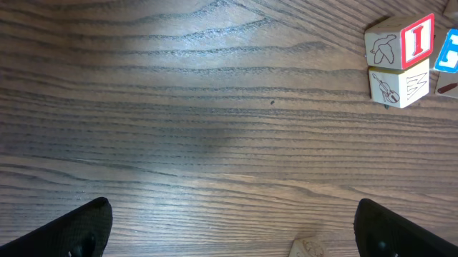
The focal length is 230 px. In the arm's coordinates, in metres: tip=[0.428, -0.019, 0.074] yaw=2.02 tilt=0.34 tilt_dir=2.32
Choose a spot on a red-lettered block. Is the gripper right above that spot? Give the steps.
Red-lettered block: pixel (399, 38)
Spot straight below the gripper: (192, 136)
Gap right in the image ≈ 0.141 m
Gap up in the image ≈ 0.070 m
Image right, in the arm's axes = (cos(yaw), sin(yaw)) = (cos(2.02), sin(2.02)) = (-0.434, 0.901)
Image up, in the arm's axes = (-sin(yaw), cos(yaw)) = (-0.901, -0.434)
Move = gap right × image right + gap up × image up = 0.141 × (-0.434, 0.901) + 0.070 × (-0.901, -0.434) = (-0.124, 0.097) m
Goal = tip + move = (0.428, -0.019) + (-0.124, 0.097) = (0.304, 0.078) m
Distance to move = √((-0.124)² + 0.097²) = 0.157 m
Lined up (within 0.02 m)? 0.157 ≥ 0.02, so no
